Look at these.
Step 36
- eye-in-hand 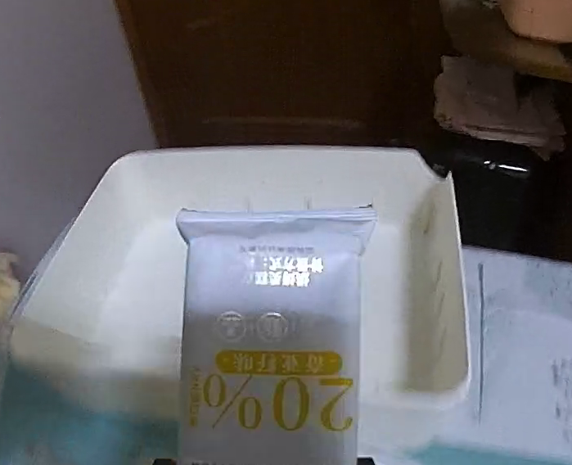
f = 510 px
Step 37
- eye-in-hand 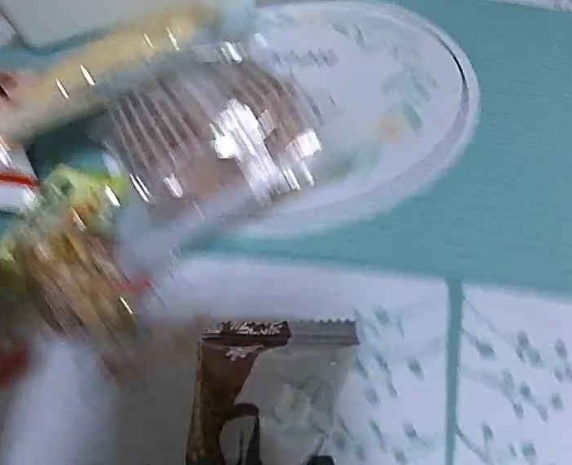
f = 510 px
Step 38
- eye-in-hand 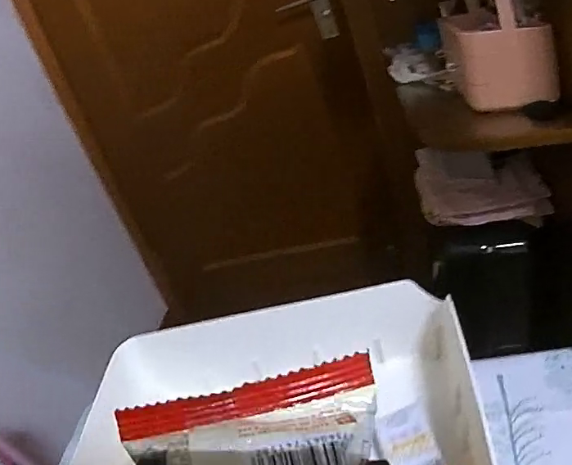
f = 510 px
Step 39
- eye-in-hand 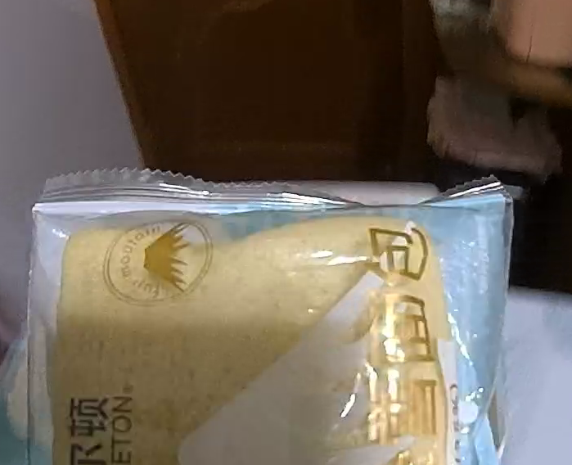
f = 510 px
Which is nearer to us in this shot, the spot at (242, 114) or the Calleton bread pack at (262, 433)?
Calleton bread pack at (262, 433)
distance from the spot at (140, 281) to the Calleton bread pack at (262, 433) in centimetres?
3.9
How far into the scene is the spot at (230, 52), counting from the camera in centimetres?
138.2
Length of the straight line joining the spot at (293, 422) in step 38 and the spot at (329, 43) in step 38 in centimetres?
125.4
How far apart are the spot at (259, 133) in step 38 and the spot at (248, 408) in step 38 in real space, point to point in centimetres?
132.8
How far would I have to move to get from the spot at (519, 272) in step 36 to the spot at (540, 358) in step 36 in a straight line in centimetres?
9.5
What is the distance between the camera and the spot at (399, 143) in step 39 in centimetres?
145.9
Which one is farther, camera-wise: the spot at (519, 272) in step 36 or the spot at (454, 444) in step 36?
spot at (519, 272) in step 36
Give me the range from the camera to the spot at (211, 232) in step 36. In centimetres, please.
11.9
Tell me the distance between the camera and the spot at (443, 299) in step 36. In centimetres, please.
35.5
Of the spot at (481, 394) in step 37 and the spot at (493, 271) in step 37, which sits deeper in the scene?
spot at (493, 271) in step 37
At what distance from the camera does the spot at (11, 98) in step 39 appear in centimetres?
103.2
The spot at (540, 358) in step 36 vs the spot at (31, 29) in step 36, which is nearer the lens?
spot at (540, 358) in step 36
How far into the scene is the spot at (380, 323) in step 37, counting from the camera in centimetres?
17.2
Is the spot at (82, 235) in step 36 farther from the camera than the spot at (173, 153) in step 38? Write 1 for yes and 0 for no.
0
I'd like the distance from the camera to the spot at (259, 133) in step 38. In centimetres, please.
140.1
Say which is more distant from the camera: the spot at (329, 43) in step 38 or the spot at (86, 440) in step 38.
spot at (329, 43) in step 38
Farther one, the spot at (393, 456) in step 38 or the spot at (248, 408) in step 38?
spot at (393, 456) in step 38
